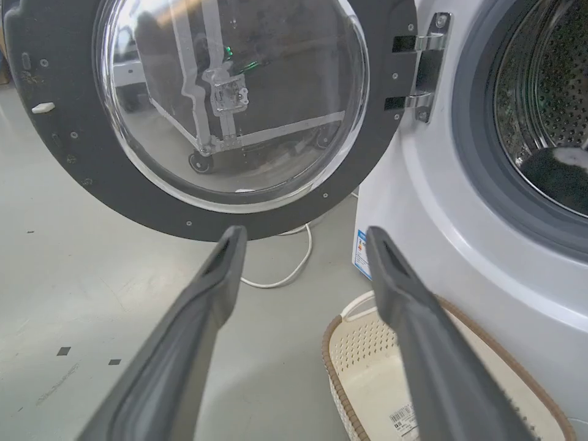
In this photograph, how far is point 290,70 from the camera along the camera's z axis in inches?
12.21

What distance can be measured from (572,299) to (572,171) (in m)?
0.200

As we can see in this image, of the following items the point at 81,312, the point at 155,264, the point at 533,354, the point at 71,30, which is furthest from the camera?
the point at 155,264

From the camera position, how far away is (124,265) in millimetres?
806

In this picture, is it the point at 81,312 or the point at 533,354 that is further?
the point at 81,312

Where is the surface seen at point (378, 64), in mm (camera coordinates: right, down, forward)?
(106, -197, 371)

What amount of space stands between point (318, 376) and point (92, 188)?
47.5 cm

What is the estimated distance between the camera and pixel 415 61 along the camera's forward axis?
0.387 metres

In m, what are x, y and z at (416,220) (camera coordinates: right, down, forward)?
(0.207, 0.000, 0.504)

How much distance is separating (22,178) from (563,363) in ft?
5.942

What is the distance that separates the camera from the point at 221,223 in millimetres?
446

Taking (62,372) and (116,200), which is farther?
(62,372)

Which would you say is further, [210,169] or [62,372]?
[62,372]

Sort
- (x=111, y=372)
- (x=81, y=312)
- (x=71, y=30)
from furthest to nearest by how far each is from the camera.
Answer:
(x=81, y=312) > (x=111, y=372) > (x=71, y=30)

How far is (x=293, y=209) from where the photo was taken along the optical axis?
0.459 metres

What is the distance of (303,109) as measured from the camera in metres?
0.334

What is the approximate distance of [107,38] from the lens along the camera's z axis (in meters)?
0.280

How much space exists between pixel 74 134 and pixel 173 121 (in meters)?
0.114

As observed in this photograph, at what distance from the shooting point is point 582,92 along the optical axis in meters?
0.543

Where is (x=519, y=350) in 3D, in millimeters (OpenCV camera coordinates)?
(317, 183, 408)

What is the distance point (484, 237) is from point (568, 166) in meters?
0.170

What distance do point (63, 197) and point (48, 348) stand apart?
711 mm

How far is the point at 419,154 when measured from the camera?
474 millimetres
